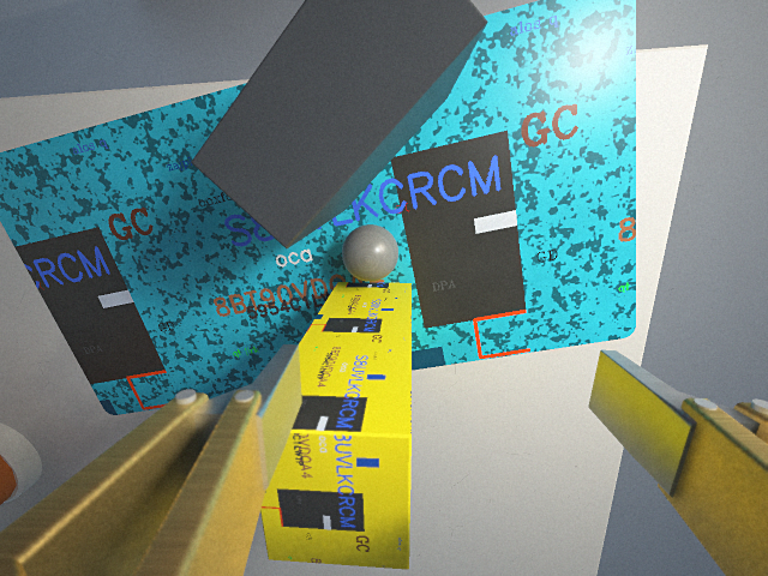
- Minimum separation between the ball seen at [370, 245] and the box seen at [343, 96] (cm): 1.4 cm
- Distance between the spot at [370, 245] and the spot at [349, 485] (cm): 14.2 cm
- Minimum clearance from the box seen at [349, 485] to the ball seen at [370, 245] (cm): 0.8 cm
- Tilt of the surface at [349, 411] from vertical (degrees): 0°
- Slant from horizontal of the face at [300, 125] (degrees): 0°
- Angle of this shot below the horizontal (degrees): 71°
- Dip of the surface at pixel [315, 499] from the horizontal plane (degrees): 0°
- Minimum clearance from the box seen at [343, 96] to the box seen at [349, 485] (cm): 5.6 cm
